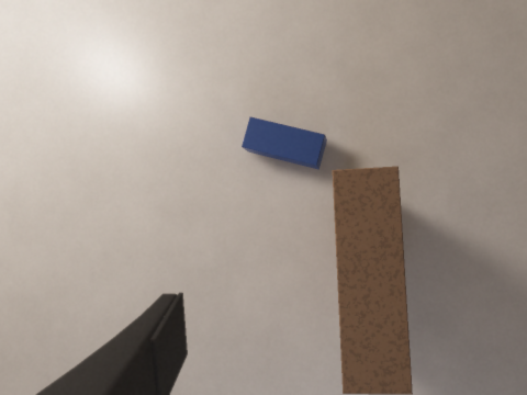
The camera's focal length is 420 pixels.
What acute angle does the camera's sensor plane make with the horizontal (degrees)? Around 14°
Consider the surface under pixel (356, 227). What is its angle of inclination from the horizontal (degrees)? Around 0°
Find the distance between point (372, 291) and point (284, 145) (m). Around 0.250 m
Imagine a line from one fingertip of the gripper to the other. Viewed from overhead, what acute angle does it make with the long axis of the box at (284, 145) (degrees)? Around 14°
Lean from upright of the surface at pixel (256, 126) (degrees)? Around 90°
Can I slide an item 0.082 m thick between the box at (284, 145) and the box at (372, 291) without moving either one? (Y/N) N
